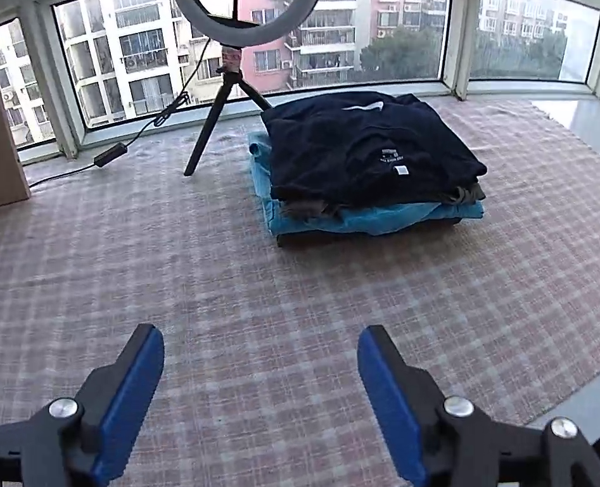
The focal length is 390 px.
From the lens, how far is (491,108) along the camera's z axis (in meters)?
0.842

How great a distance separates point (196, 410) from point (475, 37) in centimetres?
92.8

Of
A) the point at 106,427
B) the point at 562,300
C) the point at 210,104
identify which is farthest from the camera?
the point at 210,104

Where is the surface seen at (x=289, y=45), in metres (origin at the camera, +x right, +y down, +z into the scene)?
(-0.015, -0.409, 0.734)

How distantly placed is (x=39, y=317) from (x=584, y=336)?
2.303 ft

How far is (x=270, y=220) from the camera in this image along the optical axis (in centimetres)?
48.2

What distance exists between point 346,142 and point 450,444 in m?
0.463

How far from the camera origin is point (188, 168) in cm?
62.8

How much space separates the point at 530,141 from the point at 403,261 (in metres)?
0.517

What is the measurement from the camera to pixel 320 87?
82.6 cm

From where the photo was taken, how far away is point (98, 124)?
71.0 centimetres

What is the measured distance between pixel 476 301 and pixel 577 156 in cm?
56.2

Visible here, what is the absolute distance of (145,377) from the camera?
0.321 feet

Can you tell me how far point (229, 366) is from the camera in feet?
1.264

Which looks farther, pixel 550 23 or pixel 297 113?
pixel 550 23

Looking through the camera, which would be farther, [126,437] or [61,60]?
[61,60]

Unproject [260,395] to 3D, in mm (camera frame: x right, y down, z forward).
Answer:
(-36, 150, 363)

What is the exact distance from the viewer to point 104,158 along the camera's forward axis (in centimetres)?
63.8

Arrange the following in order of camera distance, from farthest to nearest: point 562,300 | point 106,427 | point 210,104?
point 210,104 → point 562,300 → point 106,427

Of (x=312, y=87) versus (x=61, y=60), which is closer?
(x=61, y=60)

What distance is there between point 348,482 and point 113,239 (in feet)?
1.465

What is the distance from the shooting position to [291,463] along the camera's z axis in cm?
31.2

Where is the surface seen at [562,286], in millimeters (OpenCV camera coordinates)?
(369, 63, 452)
